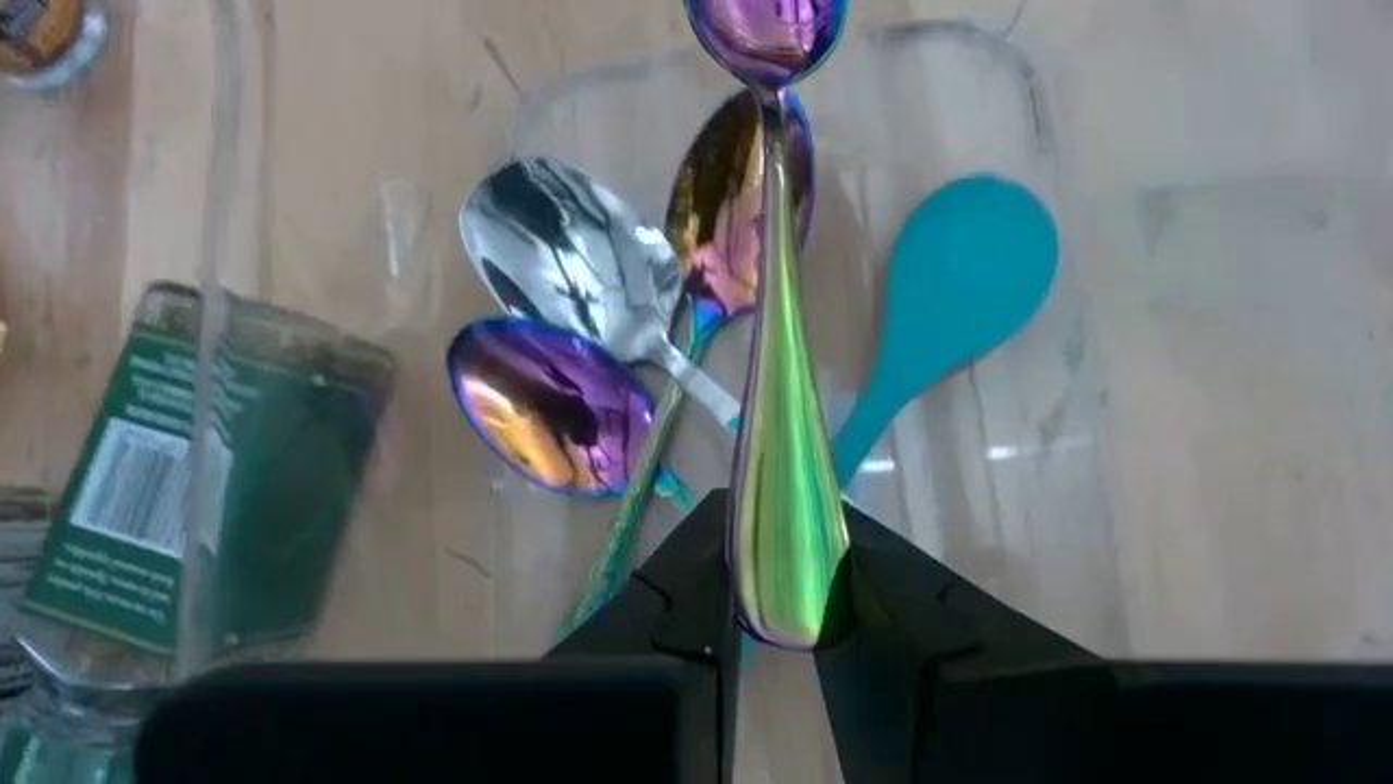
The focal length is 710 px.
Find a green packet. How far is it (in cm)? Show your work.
Location: (297, 377)
Endpoints: (155, 653), (269, 305)
Apparent size = √((269 - 155)² + (653 - 305)²) = 366 px
Physical size ≈ 7.4 cm
Depth = focal length · physical size / apparent size = 710 · 7.4 / 366 = 14.4 cm
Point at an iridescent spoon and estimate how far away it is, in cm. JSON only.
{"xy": [780, 597], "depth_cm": 7.7}
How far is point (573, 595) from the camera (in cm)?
17.2
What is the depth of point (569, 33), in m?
0.200
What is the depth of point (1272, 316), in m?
0.162
